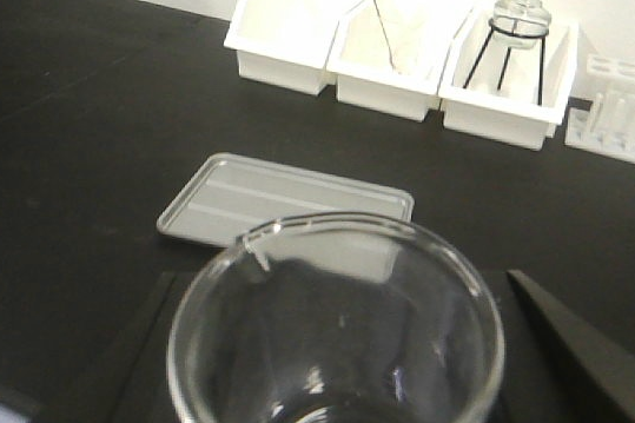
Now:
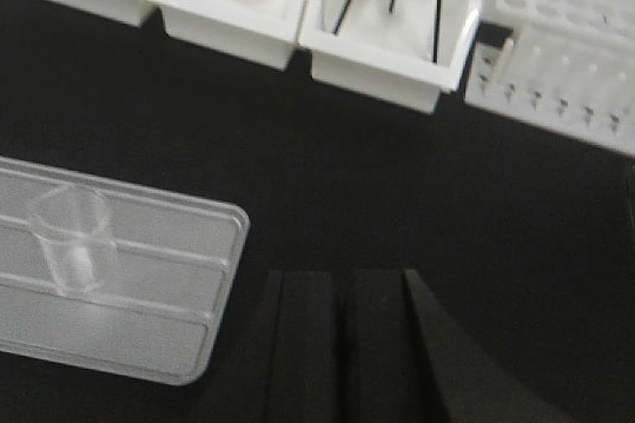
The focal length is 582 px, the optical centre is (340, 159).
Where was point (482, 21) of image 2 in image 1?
[571, 94]
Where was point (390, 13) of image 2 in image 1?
[498, 90]
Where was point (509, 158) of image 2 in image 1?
[606, 180]
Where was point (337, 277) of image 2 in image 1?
[479, 239]
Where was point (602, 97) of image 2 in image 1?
out of view
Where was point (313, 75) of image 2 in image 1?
[445, 124]
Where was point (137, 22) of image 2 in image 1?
[316, 92]
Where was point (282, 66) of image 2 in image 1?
[421, 118]
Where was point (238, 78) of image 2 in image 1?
[390, 125]
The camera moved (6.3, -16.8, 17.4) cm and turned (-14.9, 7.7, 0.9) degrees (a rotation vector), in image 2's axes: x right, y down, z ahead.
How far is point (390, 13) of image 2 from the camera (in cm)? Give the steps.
Same point in image 1: (498, 90)
Lens distortion: small
Without the rotation = (498, 90) rotated by (14.9, -7.7, -0.9) degrees = (421, -70)
Parallax in y = -70 - 13 = -83 px
Pixels from centre = -70 - 159 = -229 px
Depth = (focal length × move down - pixels from centre × move ahead) / parallax = (582 × (-16.8) - (-229) × 17.4) / (-83) = (-9777.6 - (-3984.6)) / (-83) = -5793 / (-83) = 69.8 cm
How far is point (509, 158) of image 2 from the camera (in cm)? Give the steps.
Same point in image 1: (606, 180)
Lens distortion: small
Without the rotation = (606, 180) rotated by (14.9, -7.7, -0.9) degrees = (521, 25)
Parallax in y = 25 - 158 = -133 px
Pixels from centre = 25 - 159 = -134 px
Depth = (focal length × move down - pixels from centre × move ahead) / parallax = (582 × (-16.8) - (-134) × 17.4) / (-133) = (-9777.6 - (-2331.6)) / (-133) = -7446 / (-133) = 56.0 cm
